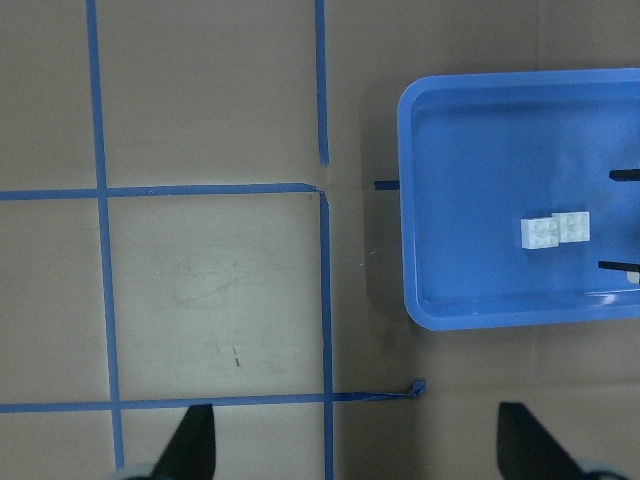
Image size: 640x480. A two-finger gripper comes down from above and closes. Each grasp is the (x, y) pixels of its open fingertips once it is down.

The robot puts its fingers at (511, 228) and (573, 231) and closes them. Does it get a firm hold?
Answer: No

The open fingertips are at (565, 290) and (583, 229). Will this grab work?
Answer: No

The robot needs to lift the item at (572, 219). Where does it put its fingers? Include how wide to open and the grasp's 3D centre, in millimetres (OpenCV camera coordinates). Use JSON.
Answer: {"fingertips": [[548, 204], [554, 252]], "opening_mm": 55, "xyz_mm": [255, -15, 516]}

